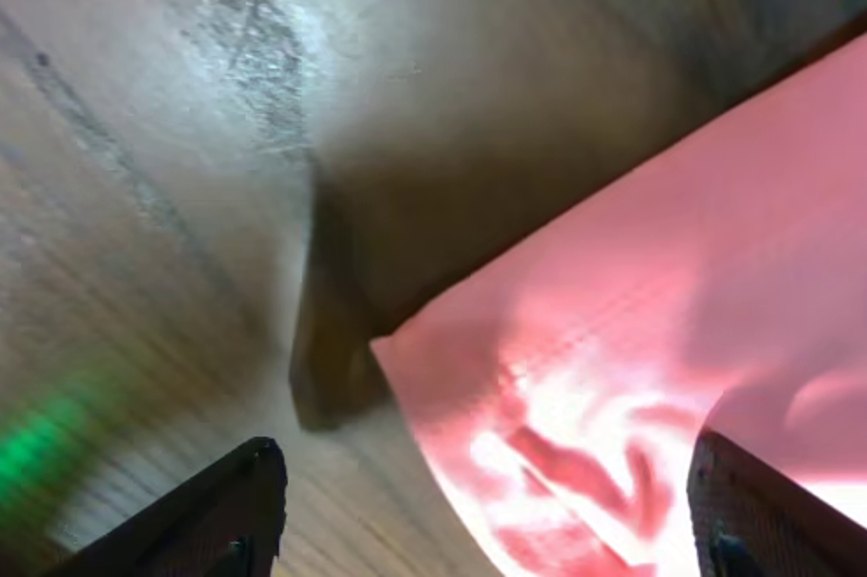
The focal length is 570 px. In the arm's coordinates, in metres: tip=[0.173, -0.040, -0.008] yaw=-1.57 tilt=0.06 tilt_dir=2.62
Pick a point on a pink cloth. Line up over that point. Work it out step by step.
Pink cloth: at (776, 295)
Going straight down, the gripper lands at: (470, 446)
Gap right in the image ≈ 0.043 m
Gap up in the image ≈ 0.032 m
Image right, in the arm's axes = (cos(yaw), sin(yaw)) = (cos(-1.57), sin(-1.57)) = (0.001, -1.000)
Image up, in the arm's axes = (-sin(yaw), cos(yaw)) = (1.000, 0.001)
Move = gap right × image right + gap up × image up = 0.043 × (0.001, -1.000) + 0.032 × (1.000, 0.001) = (0.032, -0.043) m
Target = tip + move = (0.173, -0.040) + (0.032, -0.043) = (0.205, -0.083) m
Length of the move = √(0.032² + (-0.043)²) = 0.054 m
Lined up to begin with (within 0.02 m)? 0.054 ≥ 0.02, so no
